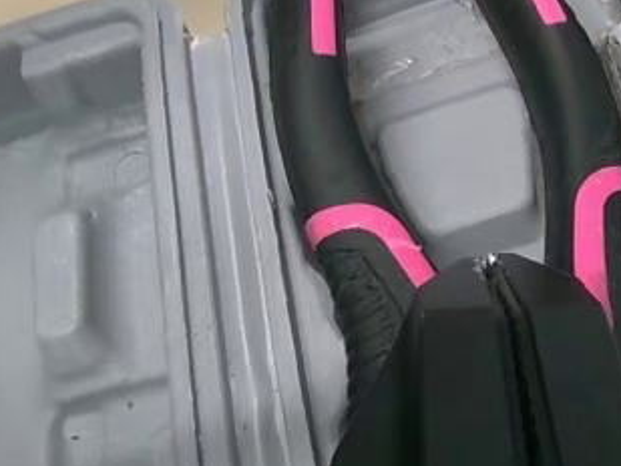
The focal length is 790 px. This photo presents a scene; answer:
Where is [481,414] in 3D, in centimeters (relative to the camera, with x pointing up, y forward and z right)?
(-1.5, 6.3, 1.4)

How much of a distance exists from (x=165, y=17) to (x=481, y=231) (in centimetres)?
7.4

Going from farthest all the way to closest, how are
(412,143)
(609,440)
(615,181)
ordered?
(412,143)
(615,181)
(609,440)

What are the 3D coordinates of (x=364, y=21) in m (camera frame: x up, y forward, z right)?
(0.045, 0.165, 0.011)

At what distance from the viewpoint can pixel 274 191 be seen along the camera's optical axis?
135mm

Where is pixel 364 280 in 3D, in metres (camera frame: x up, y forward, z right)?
(-0.006, 0.111, 0.008)

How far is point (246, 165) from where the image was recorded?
0.137 meters

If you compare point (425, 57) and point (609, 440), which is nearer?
point (609, 440)

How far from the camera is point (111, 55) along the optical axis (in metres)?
0.158

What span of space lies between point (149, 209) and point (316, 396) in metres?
0.055

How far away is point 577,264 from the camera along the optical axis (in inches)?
4.17

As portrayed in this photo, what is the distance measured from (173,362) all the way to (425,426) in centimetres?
6.5

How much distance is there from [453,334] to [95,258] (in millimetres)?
94

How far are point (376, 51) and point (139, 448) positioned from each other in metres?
0.088

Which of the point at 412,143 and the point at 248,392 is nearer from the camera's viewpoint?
the point at 248,392

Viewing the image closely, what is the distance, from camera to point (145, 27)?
0.155 meters

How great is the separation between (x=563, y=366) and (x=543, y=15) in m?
0.083

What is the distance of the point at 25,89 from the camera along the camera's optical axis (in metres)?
0.169

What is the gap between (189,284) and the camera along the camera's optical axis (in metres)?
0.128

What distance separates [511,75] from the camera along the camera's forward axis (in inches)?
5.93

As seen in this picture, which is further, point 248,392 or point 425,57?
point 425,57

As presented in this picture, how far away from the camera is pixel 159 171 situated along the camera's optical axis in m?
0.138

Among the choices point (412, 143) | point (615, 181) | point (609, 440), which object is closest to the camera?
point (609, 440)
